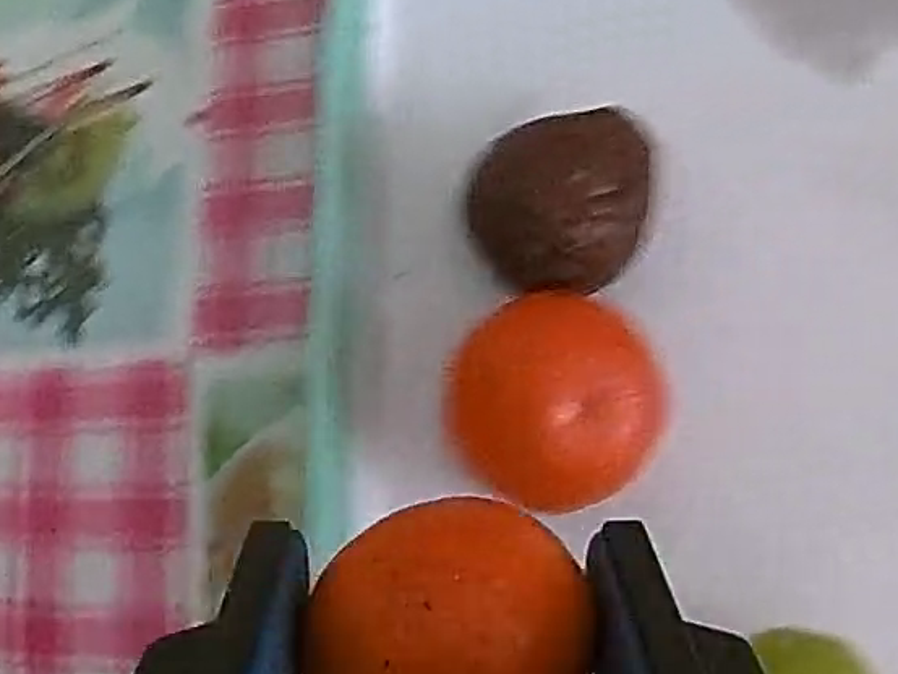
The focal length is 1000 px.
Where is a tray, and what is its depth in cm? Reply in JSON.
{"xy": [895, 47], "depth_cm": 21.1}
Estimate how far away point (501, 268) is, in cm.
18.4
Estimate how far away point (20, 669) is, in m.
0.195
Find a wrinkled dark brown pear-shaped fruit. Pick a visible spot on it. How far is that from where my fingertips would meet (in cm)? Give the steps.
Where the fingertips would meet: at (444, 570), depth ≈ 12.9 cm
Wrinkled dark brown pear-shaped fruit: at (563, 187), depth ≈ 17.9 cm
Forward = object depth - fingertip depth = 17.9 - 12.9 = 5.0 cm
Right of the fingertips ≈ 2.2 cm
Down from the fingertips ≈ -5.6 cm
Total distance = sqrt(forward^2 + right^2 + down^2) = sqrt(5.0^2 + 2.2^2 + (-5.6)^2) = 7.8 cm
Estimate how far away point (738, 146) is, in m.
0.208
